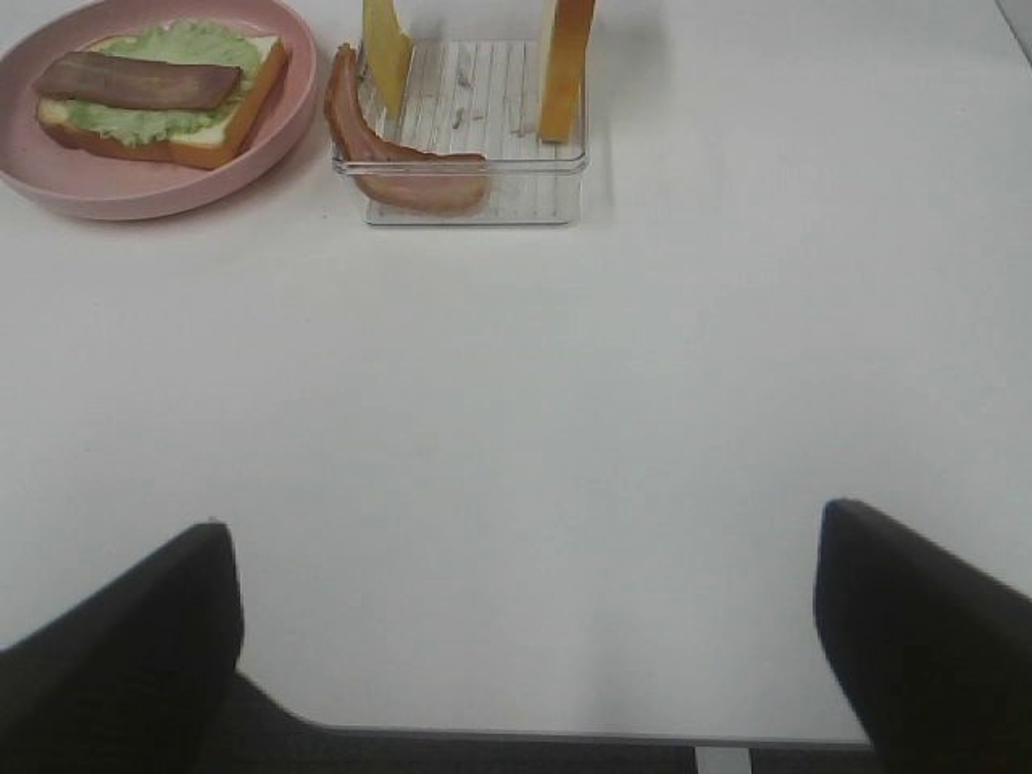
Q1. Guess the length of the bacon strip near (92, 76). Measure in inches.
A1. around 4.7 in

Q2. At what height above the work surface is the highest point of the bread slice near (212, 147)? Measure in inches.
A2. It reaches 0.7 in.

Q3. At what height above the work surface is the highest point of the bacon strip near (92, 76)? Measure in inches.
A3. Its top is 0.8 in up.

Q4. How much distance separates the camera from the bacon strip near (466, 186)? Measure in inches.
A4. 16.4 in from the camera.

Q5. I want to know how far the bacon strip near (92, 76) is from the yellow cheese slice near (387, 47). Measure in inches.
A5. roughly 6.9 in

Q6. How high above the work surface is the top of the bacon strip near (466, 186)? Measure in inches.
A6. It reaches 2.1 in.

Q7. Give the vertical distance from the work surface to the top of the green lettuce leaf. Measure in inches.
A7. It reaches 0.7 in.

